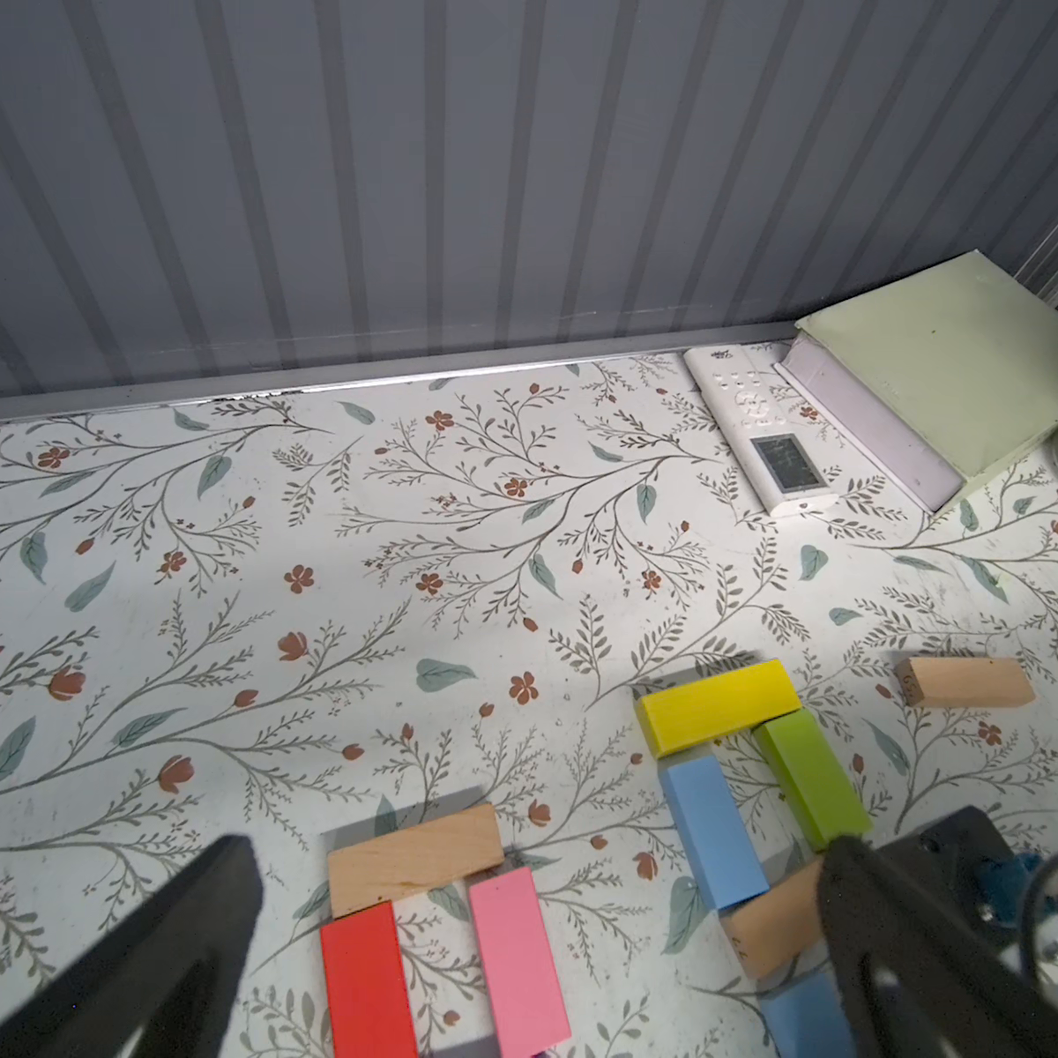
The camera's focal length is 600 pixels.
If the wrist rolled 180 degrees so the camera is upside down, would the pink block near (521, 975) show up to the left or right of the light blue block near (697, 791)?
Options: left | right
Answer: right
If you sort the light blue block near (697, 791) and the pink block near (521, 975) by x ascending, which is at index 0, the light blue block near (697, 791) or the pink block near (521, 975)?
Options: the pink block | the light blue block
Answer: the pink block
From the camera's view, which way should the yellow block near (686, 714) be slid if it is meant to get closer to the plain tan block near (421, 857) sideways: left or right?
Options: left | right
Answer: left
In pixel coordinates with the origin at the top-left and y increasing downward, which has the larger y value: the pink block near (521, 975) or the light blue block near (697, 791)?
Options: the light blue block | the pink block
Answer: the pink block
Would the left-right distance between the plain tan block near (421, 857) and the yellow block near (686, 714) start shrinking if the plain tan block near (421, 857) rolled toward the left of the picture?
Options: no | yes
Answer: no
